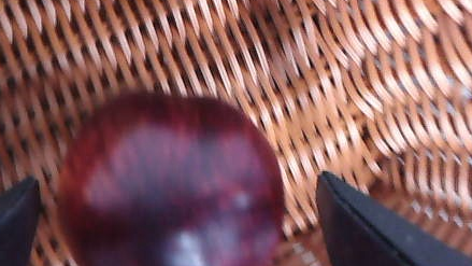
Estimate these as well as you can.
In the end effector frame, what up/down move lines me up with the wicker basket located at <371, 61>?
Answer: up by 1.5 centimeters
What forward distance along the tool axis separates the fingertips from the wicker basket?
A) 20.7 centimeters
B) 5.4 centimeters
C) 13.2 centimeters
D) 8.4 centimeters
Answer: B)
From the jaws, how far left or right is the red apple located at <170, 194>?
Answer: left by 0.3 centimeters
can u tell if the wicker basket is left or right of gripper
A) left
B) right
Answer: B)
